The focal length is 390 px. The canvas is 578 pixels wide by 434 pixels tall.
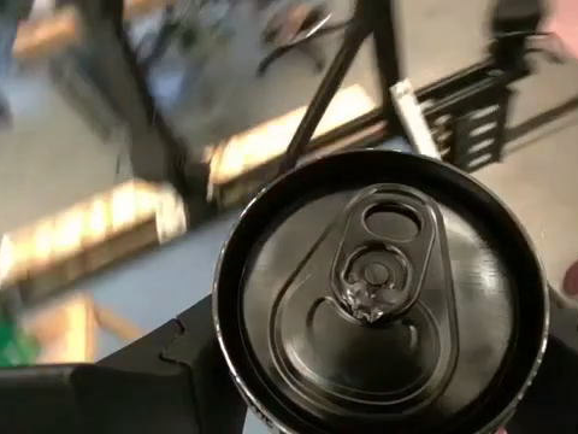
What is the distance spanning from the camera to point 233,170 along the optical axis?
0.70m

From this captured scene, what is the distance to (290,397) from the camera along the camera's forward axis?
64 millimetres

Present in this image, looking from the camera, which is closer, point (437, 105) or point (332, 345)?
point (332, 345)

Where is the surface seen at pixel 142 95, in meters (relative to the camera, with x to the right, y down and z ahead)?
(-0.190, -0.159, 0.531)

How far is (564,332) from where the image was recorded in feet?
0.21

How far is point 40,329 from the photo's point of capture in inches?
15.99

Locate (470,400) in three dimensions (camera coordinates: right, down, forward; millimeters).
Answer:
(30, 30, 60)

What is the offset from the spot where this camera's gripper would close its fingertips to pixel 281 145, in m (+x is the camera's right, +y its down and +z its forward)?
(-0.034, -0.151, 0.610)

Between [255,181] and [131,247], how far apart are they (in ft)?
0.77

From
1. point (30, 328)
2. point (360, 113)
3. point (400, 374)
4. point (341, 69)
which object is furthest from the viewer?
point (360, 113)

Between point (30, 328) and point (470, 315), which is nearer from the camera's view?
point (470, 315)

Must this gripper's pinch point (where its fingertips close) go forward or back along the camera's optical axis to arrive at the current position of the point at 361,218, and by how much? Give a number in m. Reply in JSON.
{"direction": "back", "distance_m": 0.035}

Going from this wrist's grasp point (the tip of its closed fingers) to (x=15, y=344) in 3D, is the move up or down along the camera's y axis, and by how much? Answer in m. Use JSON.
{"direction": "down", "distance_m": 0.095}

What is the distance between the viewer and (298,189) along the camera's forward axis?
8.0 cm

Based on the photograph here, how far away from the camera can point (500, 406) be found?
0.06 meters

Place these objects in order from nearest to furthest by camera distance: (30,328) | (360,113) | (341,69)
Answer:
(30,328), (341,69), (360,113)

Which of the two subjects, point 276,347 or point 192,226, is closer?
point 276,347

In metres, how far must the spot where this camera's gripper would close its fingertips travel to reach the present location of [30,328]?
0.41

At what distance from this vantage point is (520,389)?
58mm

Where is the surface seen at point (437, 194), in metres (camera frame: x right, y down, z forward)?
(0.030, -0.005, 0.077)

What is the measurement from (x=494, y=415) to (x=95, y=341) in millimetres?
432

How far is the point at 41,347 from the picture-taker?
40.0 centimetres

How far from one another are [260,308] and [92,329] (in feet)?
1.32

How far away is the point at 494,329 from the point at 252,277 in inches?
1.76

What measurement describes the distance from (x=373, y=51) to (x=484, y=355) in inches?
21.97

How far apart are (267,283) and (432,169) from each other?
0.130 ft

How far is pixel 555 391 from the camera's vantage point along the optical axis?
59 millimetres
